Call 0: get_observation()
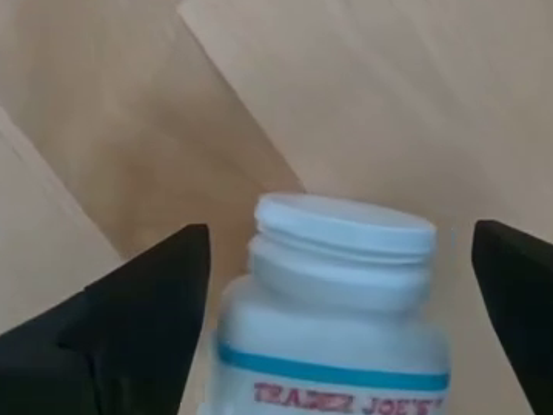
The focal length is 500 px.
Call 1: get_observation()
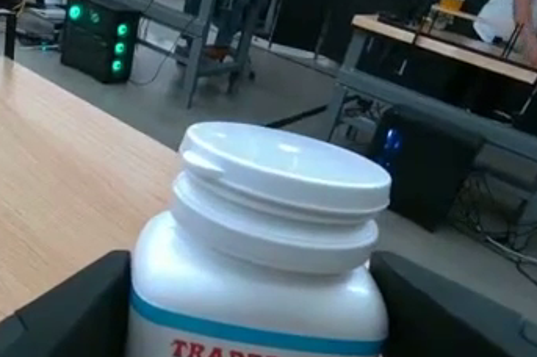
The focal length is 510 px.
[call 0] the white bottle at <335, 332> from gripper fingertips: 2.1cm.
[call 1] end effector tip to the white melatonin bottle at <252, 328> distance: 2.4cm.
